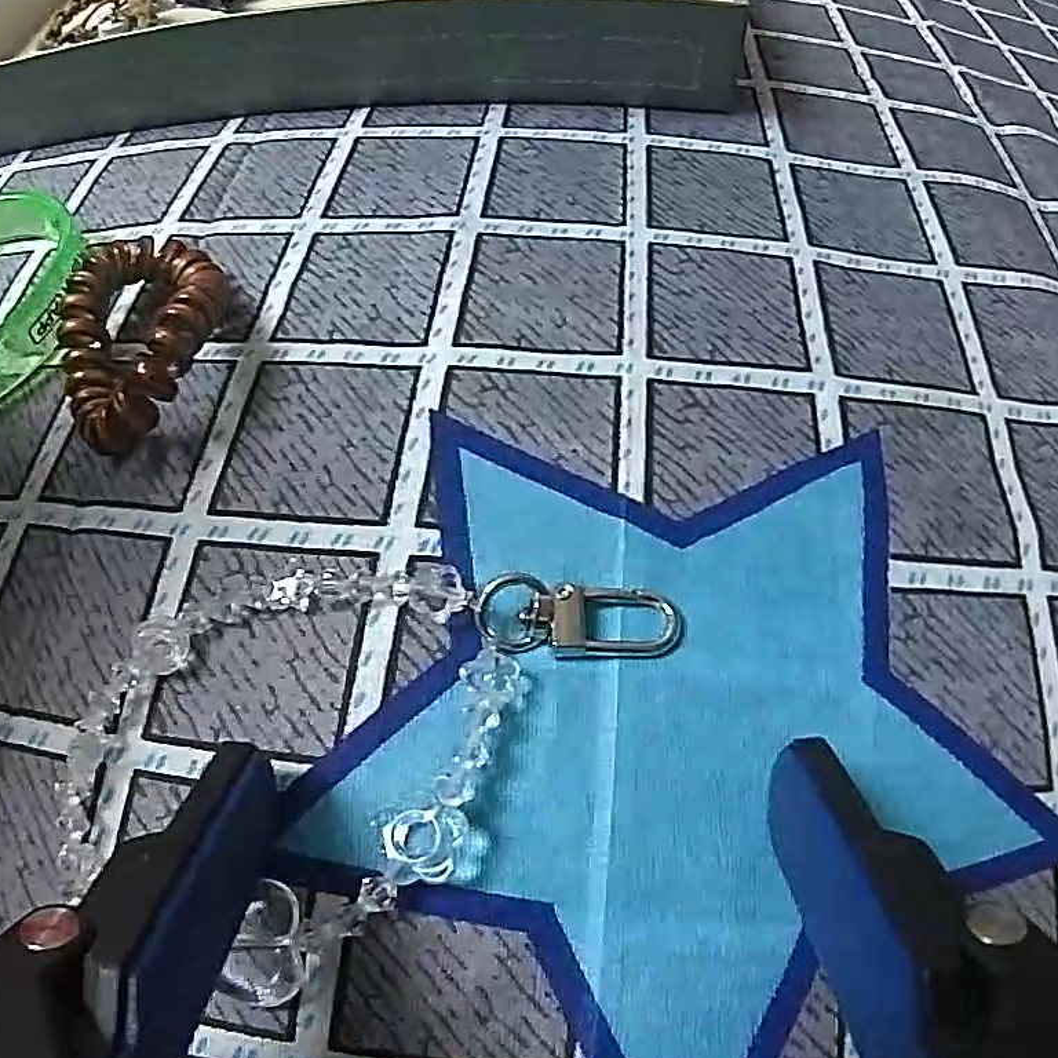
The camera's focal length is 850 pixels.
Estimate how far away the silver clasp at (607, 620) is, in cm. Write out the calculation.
True span ≈ 3.4 cm
Edges: (475, 609), (682, 627)
Span in pixels = √((682 − 475)² + (627 − 609)²) = 208 px
Distance = focal length × true span / span in pixels = 850 × 3.4 / 208 = 13.9 cm
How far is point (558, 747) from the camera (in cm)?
12.6
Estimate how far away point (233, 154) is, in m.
0.211
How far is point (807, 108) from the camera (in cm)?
22.2
